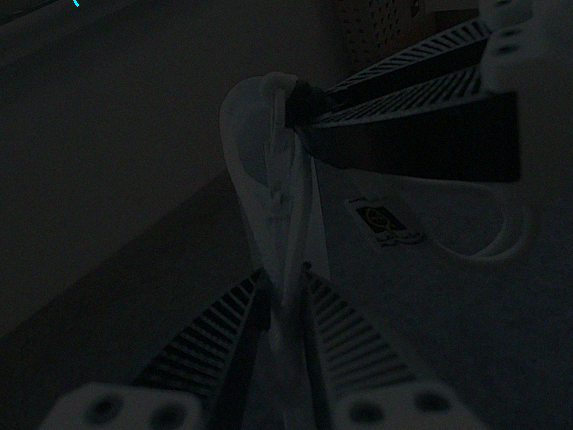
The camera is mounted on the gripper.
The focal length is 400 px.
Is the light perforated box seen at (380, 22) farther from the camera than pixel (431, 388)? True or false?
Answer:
true
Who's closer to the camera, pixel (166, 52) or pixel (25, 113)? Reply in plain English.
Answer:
Going with pixel (25, 113).
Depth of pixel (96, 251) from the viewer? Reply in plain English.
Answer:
I'd estimate 20.6 inches.
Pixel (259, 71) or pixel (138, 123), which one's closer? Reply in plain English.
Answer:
Pixel (138, 123) is closest.
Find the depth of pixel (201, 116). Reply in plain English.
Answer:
22.2 inches or so.
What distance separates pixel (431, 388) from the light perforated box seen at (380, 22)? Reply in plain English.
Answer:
The distance is about 27.8 inches.
